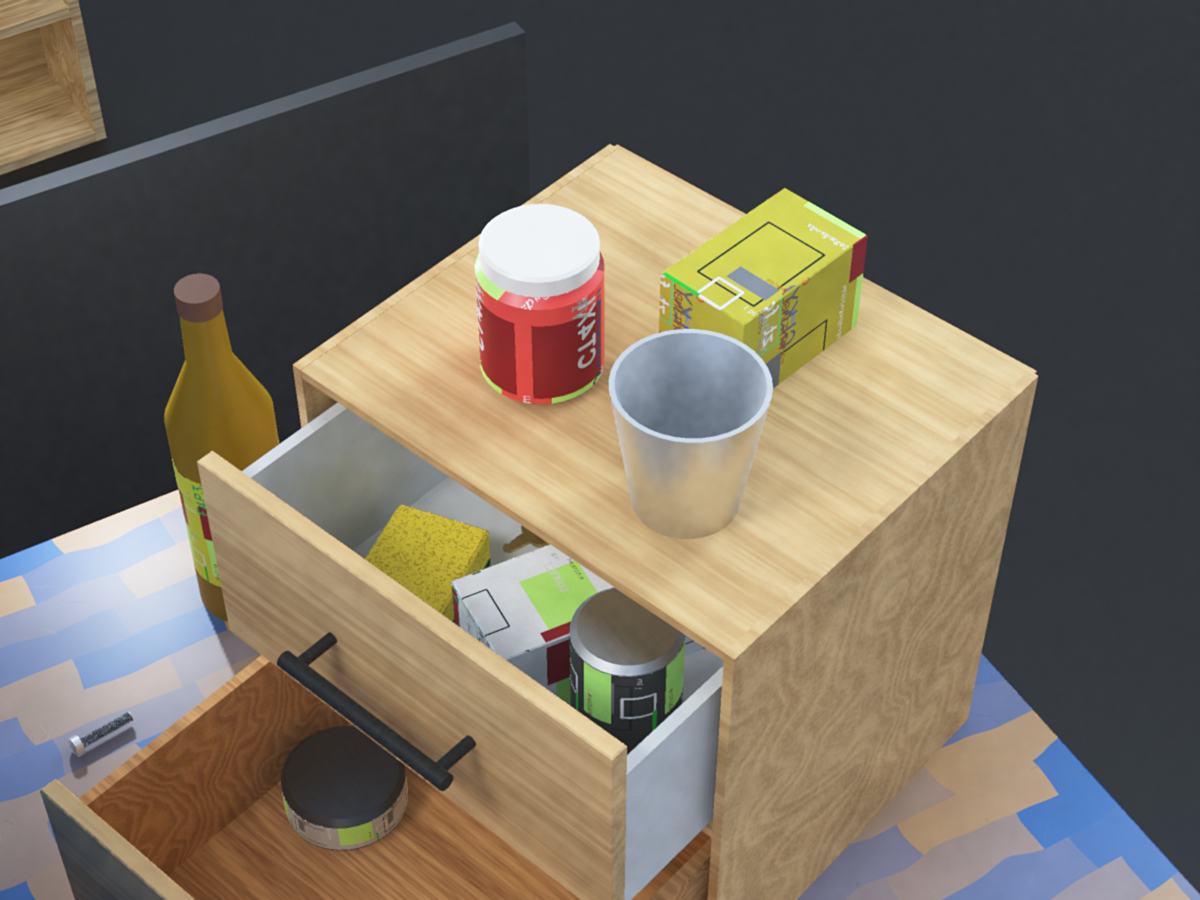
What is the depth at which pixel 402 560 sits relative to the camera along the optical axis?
1.35 metres

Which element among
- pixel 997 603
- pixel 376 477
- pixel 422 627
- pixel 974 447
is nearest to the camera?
pixel 422 627

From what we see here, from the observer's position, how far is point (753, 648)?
114.1 centimetres

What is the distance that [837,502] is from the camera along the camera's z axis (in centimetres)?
120.9

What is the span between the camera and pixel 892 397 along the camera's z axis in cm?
126.9

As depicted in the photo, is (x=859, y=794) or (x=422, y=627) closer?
(x=422, y=627)

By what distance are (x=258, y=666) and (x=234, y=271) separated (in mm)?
625

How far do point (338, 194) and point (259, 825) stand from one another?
686 millimetres

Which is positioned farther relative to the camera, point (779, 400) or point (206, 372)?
point (206, 372)

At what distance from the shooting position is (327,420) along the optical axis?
131.0 centimetres

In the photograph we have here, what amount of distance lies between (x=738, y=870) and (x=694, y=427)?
287 mm

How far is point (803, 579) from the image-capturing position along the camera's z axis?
1.17 m

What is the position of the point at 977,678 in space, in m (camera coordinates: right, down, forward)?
(0.277, 0.168, 1.553)

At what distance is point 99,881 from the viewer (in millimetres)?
1304

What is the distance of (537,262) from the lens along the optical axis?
3.941 feet

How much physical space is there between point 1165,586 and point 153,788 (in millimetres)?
1653

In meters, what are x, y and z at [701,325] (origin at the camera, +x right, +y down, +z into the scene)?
(0.059, -0.073, 1.236)
